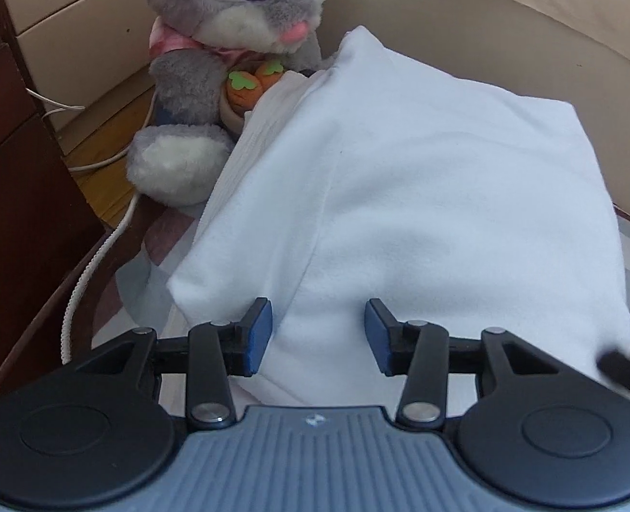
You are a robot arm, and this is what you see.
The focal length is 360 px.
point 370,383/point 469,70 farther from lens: point 469,70
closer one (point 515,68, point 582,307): point 582,307
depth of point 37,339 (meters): 0.236
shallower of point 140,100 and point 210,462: point 210,462
